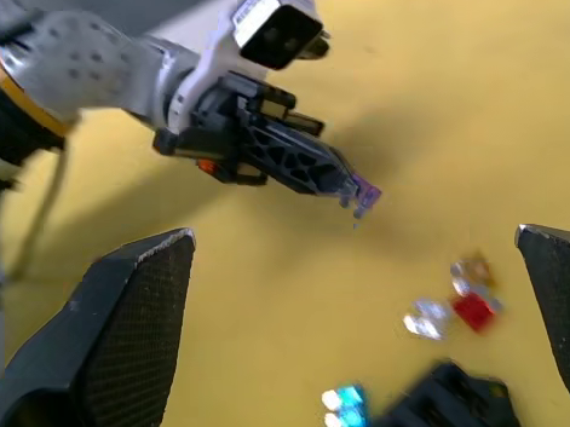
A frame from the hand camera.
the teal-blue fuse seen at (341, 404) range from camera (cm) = 23
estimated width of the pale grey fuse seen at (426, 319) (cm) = 2
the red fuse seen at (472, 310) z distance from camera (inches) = 9
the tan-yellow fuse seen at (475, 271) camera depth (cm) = 25
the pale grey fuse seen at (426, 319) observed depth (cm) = 24
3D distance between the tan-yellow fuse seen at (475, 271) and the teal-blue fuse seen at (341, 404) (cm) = 10
